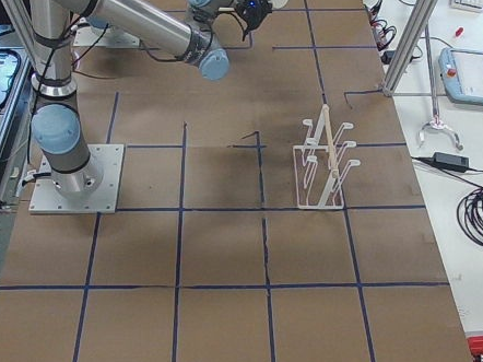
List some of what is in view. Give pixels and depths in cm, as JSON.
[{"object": "black power adapter", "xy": [456, 162], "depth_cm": 133.6}, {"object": "teach pendant", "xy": [470, 77], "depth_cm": 152.0}, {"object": "white wire cup rack", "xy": [320, 173], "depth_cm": 123.2}, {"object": "wooden rack dowel", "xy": [333, 165], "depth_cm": 102.1}]
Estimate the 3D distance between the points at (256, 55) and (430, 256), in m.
0.94
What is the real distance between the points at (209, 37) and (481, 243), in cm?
97.7
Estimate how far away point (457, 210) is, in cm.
125.5
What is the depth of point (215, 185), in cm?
122.0
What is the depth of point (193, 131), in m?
1.33
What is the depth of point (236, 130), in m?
1.33
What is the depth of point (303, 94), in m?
1.41
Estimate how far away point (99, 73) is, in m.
1.46
